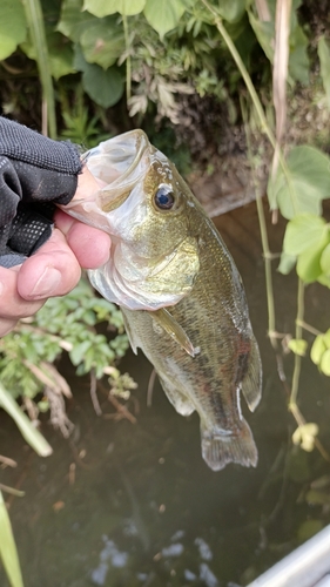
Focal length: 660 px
Depth estimate for the plant stem seen at column 263, row 238, please. Reply in plain English. 584 mm.
Edge to edge, how wide is the plant stem seen at column 263, row 238? Reply in plain English. I'd estimate 4 mm.
